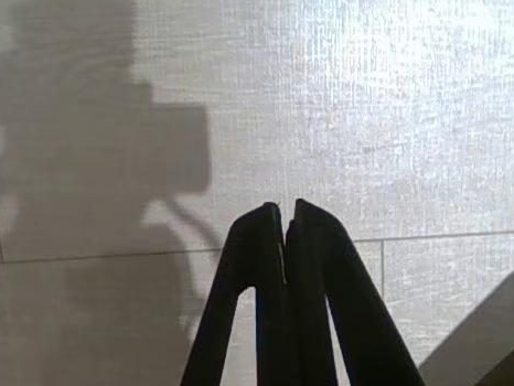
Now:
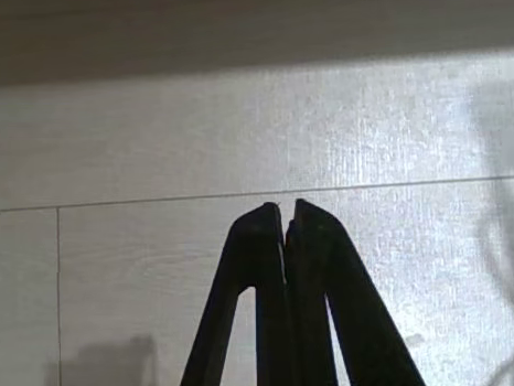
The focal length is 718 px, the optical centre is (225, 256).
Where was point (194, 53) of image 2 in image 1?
out of view
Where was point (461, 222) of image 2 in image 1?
[512, 5]
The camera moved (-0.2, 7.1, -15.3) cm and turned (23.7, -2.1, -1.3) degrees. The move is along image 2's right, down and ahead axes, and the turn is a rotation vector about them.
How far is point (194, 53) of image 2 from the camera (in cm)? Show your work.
Same point in image 1: out of view, so can't triangulate
Depth ≈ 68.9 cm
